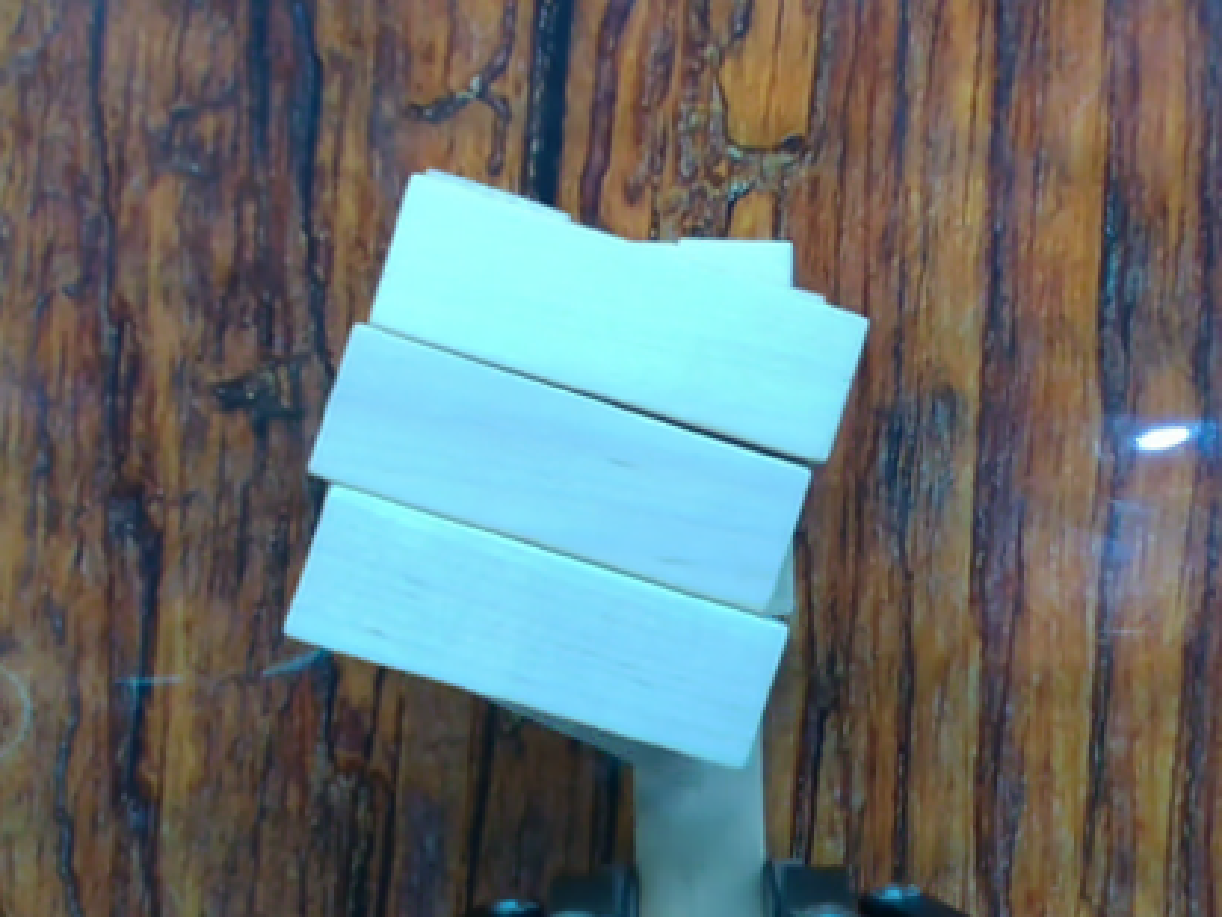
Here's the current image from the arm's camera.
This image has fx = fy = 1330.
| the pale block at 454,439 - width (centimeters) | 2.4 |
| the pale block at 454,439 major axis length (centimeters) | 7.4 |
